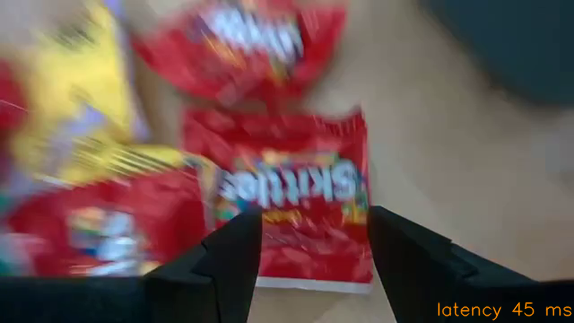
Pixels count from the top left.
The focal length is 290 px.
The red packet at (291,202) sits 1.3 cm from the gripper's fingertips.
